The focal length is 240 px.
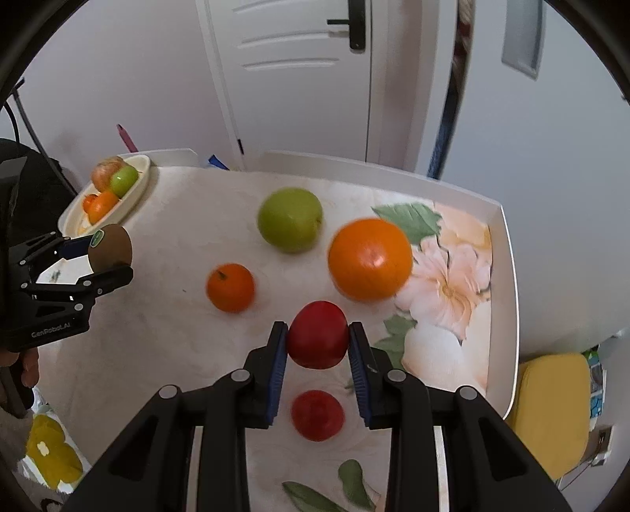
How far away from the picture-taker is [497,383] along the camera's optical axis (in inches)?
4.50

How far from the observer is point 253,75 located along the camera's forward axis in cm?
86.4

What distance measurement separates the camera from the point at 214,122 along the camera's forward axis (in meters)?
1.068

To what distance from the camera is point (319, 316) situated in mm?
113

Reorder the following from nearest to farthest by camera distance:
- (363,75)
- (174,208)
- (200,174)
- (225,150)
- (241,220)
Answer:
(241,220) < (174,208) < (200,174) < (363,75) < (225,150)

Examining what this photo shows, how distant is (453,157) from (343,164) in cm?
14.1

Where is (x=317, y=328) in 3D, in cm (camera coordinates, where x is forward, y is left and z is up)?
(10.8, -0.1, -2.7)

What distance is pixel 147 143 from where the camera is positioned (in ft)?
2.449

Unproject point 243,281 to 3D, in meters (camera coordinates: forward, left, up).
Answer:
(0.170, 0.052, -0.009)

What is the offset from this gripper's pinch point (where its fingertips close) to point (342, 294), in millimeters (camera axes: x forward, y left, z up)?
(55, -20, 17)

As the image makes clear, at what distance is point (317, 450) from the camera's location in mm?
123

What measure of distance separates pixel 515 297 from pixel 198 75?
54.35 inches

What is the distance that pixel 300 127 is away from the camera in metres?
1.066

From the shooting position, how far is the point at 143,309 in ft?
0.608

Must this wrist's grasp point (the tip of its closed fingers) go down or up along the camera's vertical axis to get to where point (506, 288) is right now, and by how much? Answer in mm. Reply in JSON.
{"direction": "up", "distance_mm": 21}

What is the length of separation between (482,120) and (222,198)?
1.021ft

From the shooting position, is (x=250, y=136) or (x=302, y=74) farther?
(x=250, y=136)

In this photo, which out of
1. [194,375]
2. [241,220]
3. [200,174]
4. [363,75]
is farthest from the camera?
[363,75]

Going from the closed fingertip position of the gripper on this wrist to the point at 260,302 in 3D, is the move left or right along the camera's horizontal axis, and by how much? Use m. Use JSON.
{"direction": "left", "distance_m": 0.044}

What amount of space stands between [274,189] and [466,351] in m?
0.243

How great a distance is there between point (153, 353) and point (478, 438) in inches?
8.64

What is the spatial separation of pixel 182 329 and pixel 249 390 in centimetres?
13.5

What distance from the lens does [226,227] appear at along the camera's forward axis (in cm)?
23.2

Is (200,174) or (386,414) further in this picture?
(200,174)

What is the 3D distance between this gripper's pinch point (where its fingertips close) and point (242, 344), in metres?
0.069

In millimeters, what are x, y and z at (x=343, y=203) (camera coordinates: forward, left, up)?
(236, -28, 65)

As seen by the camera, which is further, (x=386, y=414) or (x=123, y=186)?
(x=123, y=186)
